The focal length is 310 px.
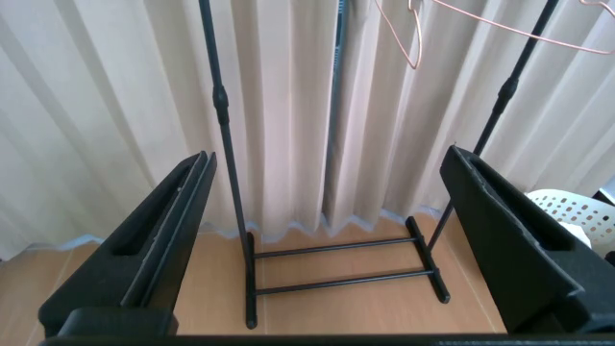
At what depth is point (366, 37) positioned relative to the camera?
879 mm

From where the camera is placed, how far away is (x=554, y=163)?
4.598 ft

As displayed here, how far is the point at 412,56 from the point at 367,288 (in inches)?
34.93

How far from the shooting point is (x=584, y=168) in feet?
4.709

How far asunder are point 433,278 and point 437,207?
0.371m

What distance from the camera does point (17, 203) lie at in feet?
3.822

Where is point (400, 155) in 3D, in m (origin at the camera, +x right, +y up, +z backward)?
(0.392, 0.071, -1.293)

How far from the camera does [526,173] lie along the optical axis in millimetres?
1424

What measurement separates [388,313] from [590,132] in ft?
3.591

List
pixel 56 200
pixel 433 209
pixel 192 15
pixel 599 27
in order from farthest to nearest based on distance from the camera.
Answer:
pixel 433 209 > pixel 56 200 > pixel 599 27 > pixel 192 15

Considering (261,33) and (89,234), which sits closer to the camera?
(261,33)

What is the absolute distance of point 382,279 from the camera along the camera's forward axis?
129.8cm

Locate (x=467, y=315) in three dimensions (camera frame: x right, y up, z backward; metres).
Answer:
(0.625, -0.550, -1.199)

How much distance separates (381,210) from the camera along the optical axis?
154.5 centimetres

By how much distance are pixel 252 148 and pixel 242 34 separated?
391 mm

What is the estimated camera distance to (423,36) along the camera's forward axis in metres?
0.927

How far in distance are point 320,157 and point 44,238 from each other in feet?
4.038

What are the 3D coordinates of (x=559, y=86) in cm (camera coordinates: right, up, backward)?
(87.2, 29.5, -106.9)

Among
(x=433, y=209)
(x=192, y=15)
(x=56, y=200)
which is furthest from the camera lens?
(x=433, y=209)

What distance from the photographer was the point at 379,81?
1014 millimetres

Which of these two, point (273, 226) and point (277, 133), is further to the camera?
point (273, 226)

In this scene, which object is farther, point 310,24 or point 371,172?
point 371,172

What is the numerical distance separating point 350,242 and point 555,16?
1068 millimetres
